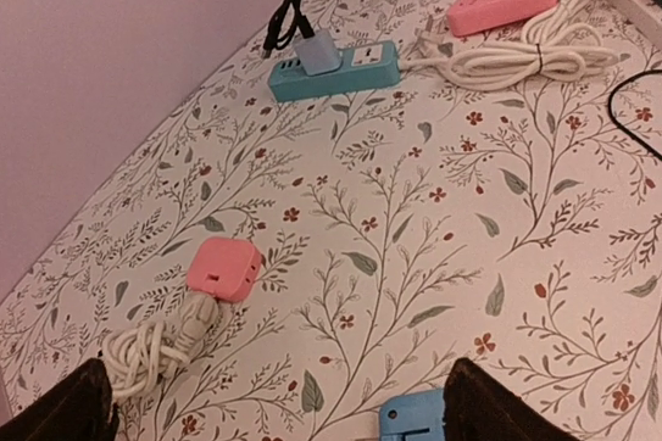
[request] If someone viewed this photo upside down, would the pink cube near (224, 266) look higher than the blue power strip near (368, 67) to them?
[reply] yes
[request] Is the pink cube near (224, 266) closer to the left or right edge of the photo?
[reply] left
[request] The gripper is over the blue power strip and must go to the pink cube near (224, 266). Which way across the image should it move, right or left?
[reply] left
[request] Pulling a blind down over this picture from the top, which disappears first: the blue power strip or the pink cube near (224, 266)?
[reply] the blue power strip
